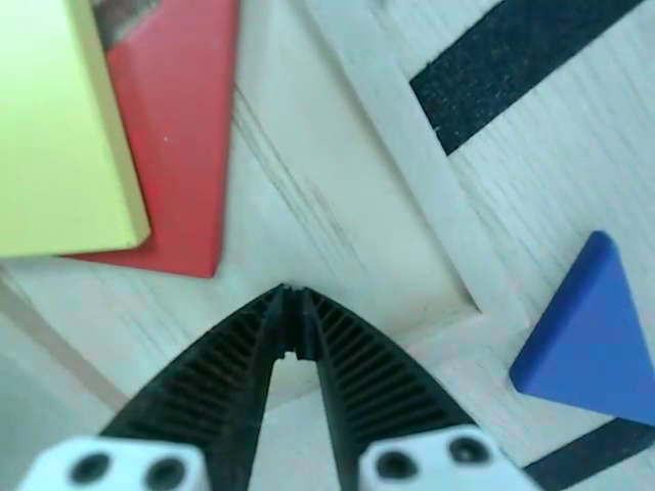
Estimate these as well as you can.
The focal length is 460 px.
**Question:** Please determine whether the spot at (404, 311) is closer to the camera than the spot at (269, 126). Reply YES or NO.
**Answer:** NO

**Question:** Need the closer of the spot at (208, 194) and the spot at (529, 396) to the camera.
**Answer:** Between the spot at (208, 194) and the spot at (529, 396), the one closer to the camera is the spot at (208, 194).

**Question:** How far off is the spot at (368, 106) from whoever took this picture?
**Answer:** Looking through the camera, the spot at (368, 106) is about 10.0 cm away.

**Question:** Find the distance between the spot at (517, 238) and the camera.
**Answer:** The range from the camera to the spot at (517, 238) is 11.4 cm.

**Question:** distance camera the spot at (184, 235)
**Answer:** The camera is separated from the spot at (184, 235) by 10.7 cm.

